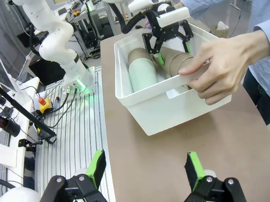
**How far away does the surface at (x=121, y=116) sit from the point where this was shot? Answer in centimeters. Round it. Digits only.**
58

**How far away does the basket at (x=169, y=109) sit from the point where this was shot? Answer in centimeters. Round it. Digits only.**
33

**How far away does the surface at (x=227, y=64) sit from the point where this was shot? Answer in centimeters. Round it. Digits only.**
20

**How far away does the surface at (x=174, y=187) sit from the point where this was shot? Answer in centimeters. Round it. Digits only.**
40

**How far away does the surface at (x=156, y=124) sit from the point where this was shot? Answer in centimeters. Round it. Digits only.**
37

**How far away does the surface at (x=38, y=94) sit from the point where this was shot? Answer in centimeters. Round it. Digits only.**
96

